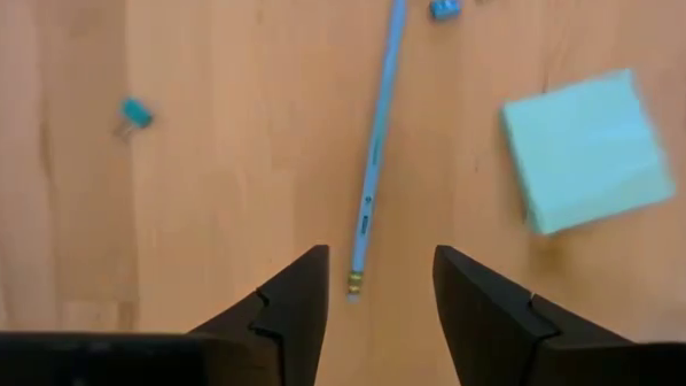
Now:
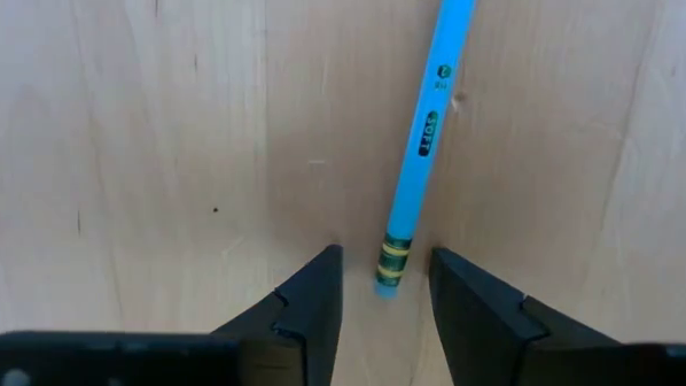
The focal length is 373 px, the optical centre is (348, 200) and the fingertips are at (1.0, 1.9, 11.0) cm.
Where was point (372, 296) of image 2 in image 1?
[343, 303]
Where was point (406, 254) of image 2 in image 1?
[361, 279]
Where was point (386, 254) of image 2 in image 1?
[350, 278]
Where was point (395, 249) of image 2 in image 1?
[355, 276]
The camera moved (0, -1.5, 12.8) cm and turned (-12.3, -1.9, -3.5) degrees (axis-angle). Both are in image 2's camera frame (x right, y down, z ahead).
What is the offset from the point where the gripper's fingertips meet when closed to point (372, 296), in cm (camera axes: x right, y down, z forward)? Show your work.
Same point in image 1: (343, 303)
Lens distortion: small
Corrected for the turn = (343, 303) rotated by (12.3, 1.9, 3.5) degrees = (352, 220)
Parallax in y = 220 − 296 = -76 px
Pixels from centre = 220 − 200 = 20 px
Depth = (focal length × move down − pixels from centre × move ahead) / parallax = (373 × (-1.5) − 20 × 12.8) / (-76) = (-559.5 − 256) / (-76) = -815.5 / (-76) = 10.7 cm
Right of the camera = (x − centre x) × depth / focal length = (372 − 348) × 10.7 / 373 = 0.7 cm
Down from the camera = (y − centre y) × depth / focal length = (296 − 200) × 10.7 / 373 = 2.8 cm
Offset = (right, down, depth) − fingertips = (0.7, 2.8, 10.7) − (1.0, 1.9, 11.0) = (-0.3, 0.9, -0.3) cm
Would the fingertips close on that exact spot? yes
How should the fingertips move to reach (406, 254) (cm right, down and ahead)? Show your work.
Same point in image 1: (361, 279)
Lens distortion: small
Corrected for the turn = (361, 279) rotated by (12.3, 1.9, 3.5) degrees = (371, 199)
Parallax in y = 199 − 254 = -55 px
Pixels from centre = 199 − 200 = -1 px
Depth = (focal length × move down − pixels from centre × move ahead) / parallax = (373 × (-1.5) − (-1) × 12.8) / (-55) = (-559.5 − (-12.8)) / (-55) = -546.7 / (-55) = 9.9 cm
Right of the camera = (x − centre x) × depth / focal length = (406 − 348) × 9.9 / 373 = 1.5 cm
Down from the camera = (y − centre y) × depth / focal length = (254 − 200) × 9.9 / 373 = 1.4 cm
Offset = (right, down, depth) − fingertips = (1.5, 1.4, 9.9) − (1.0, 1.9, 11.0) = (0.5, -0.5, -1.1) cm
Would the fingertips close on that exact spot? yes
